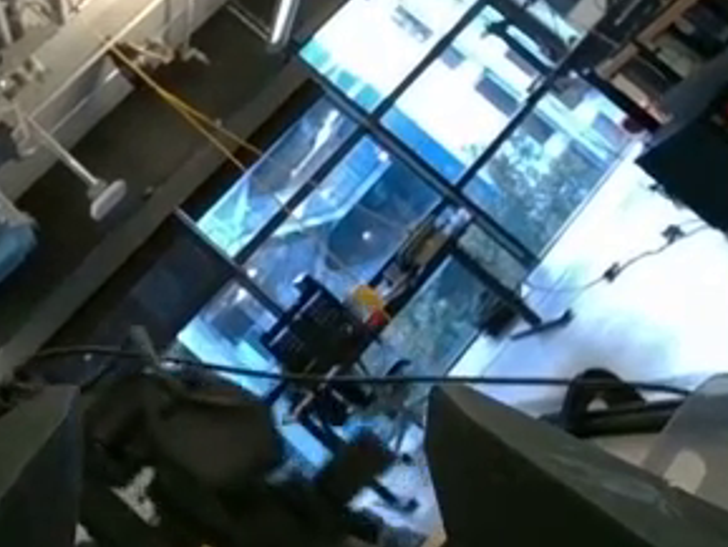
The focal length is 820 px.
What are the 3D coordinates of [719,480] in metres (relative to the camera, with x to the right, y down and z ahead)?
(0.194, 0.116, 0.505)

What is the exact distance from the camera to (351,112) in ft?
15.958

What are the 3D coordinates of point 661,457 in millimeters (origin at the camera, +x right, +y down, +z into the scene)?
(165, 105, 506)

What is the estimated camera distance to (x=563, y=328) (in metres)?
4.496

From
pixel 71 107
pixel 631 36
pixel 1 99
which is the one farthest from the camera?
pixel 71 107

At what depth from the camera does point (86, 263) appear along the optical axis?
4.491m

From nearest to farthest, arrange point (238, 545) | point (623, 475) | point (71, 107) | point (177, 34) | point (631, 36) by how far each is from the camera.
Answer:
1. point (623, 475)
2. point (238, 545)
3. point (631, 36)
4. point (71, 107)
5. point (177, 34)

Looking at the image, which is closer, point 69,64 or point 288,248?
point 69,64

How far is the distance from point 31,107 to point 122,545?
359.0cm

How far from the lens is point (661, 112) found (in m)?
3.930

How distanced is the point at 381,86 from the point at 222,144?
38.50 inches

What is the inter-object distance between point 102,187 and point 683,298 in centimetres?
290.4

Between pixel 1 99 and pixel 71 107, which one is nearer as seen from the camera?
pixel 1 99

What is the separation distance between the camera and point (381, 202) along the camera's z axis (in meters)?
4.822

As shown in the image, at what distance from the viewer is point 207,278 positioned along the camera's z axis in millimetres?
4652

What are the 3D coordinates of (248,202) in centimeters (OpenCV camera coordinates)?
(-68.1, -41.1, 475.3)

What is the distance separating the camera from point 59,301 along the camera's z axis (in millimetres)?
4426

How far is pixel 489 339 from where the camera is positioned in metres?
4.790

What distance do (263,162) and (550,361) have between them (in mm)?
1913

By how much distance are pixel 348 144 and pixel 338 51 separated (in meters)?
0.568

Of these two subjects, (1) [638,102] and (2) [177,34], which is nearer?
(1) [638,102]

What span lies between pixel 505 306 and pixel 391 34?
1708 millimetres

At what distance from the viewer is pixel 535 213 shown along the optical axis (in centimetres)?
487.4
